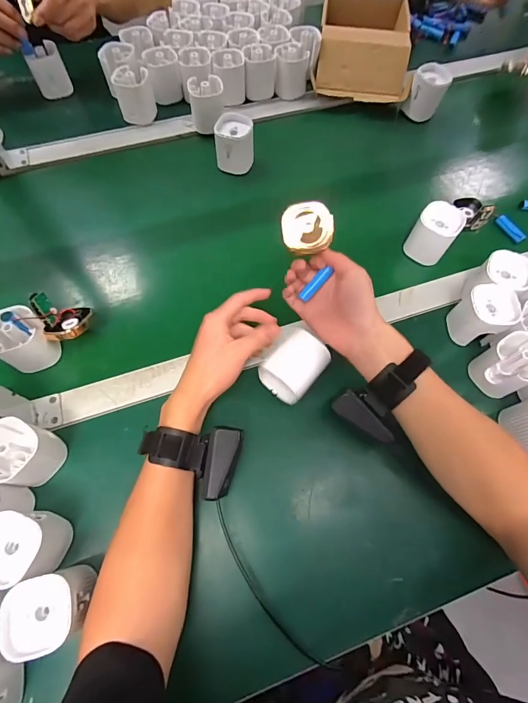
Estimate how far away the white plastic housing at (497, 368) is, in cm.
41.8
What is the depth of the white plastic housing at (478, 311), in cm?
44.8
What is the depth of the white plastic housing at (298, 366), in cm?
41.2
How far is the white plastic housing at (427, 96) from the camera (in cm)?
64.1
